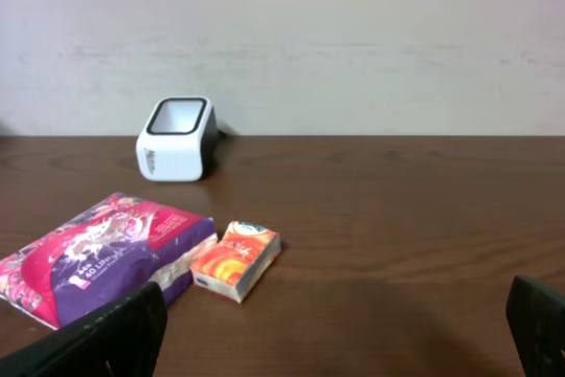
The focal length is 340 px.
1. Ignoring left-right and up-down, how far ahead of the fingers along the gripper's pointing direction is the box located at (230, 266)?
6.5 in along the approach axis.
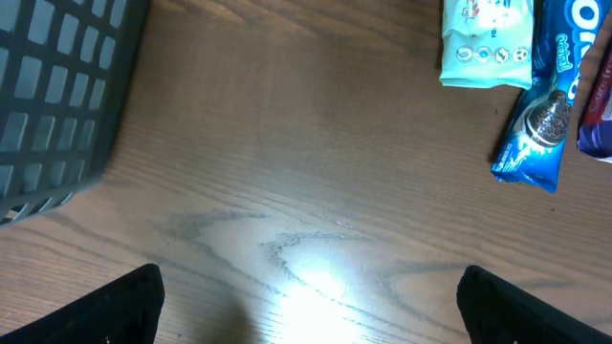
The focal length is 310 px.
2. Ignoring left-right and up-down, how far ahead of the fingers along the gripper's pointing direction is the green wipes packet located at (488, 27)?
8.5 in along the approach axis.
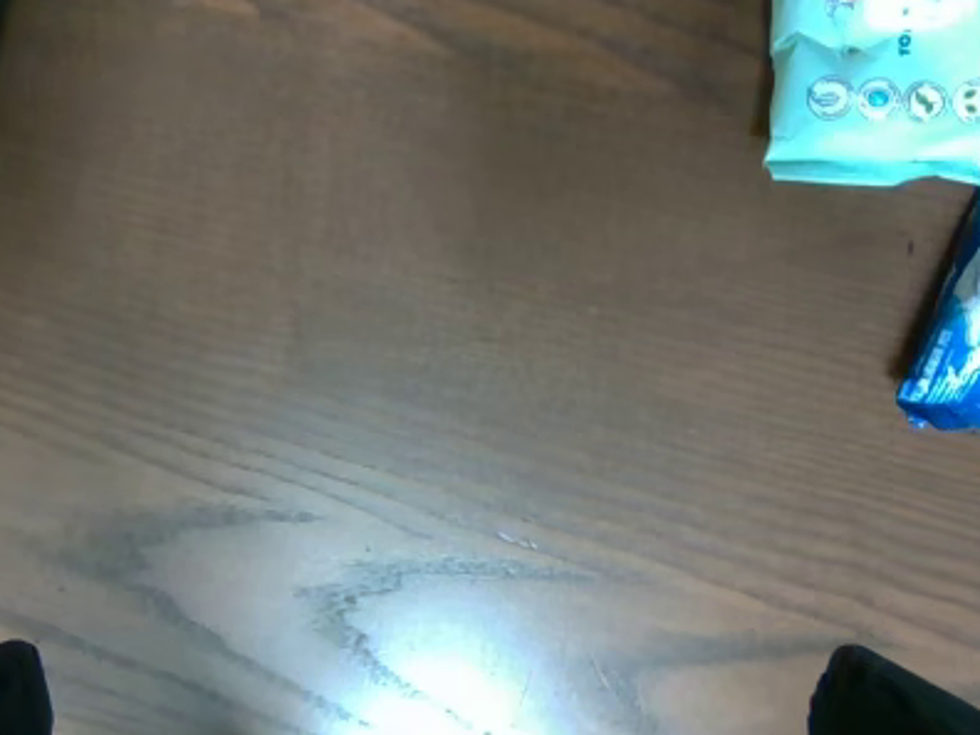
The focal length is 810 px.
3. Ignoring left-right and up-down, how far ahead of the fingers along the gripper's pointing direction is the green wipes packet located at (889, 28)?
8.5 in along the approach axis.
